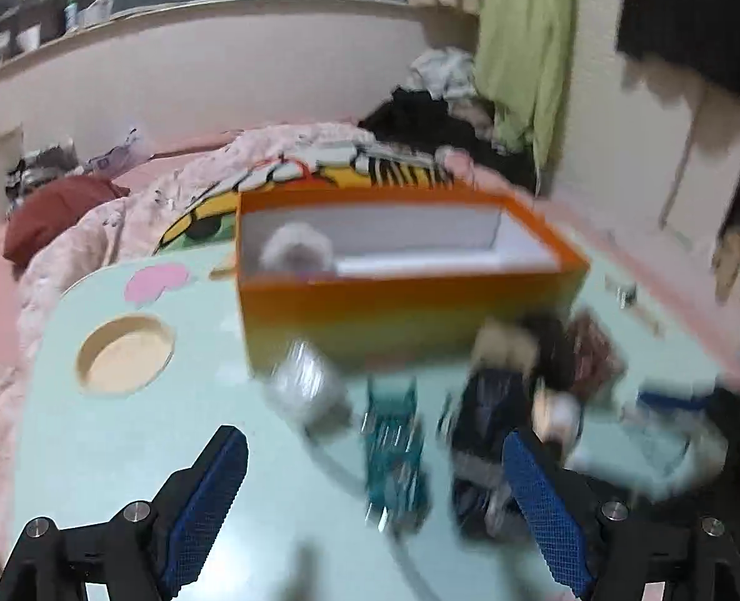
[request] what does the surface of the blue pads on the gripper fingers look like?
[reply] They have a fine, bumpy grid-like texture.
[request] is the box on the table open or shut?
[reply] open, no lid on
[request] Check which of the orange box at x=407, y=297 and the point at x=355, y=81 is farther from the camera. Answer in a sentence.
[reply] In this photo, of the orange box at x=407, y=297 and the point at x=355, y=81, the more distant one is the point at x=355, y=81.
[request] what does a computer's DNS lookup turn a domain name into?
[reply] an IP address
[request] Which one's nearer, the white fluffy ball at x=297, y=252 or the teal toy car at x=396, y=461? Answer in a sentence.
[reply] Comparing the white fluffy ball at x=297, y=252 and the teal toy car at x=396, y=461, the smaller distance from the camera belongs to the teal toy car.
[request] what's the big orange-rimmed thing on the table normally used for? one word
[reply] Storage
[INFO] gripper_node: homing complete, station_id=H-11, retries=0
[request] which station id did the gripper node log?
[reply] The logged station id is H-11.
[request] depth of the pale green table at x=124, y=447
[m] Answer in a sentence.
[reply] The distance between the lens and the pale green table at x=124, y=447 is 0.168 metres.
